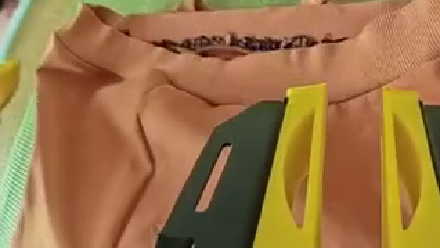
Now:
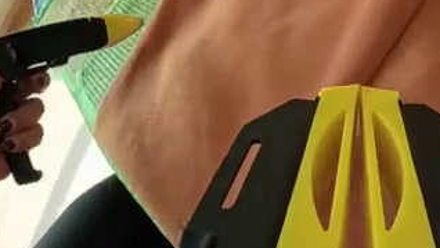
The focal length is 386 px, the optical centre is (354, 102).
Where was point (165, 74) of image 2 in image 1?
[40, 227]
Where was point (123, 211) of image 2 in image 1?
out of view
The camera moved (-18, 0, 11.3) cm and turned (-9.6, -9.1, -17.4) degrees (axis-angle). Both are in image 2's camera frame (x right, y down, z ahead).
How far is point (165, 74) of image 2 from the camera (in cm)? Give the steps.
In image 1: (40, 227)
Lens distortion: too large to triangulate
Estimated depth ~ 35.9 cm
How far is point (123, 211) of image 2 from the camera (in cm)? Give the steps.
In image 1: out of view, so can't triangulate
Estimated depth ~ 37.7 cm
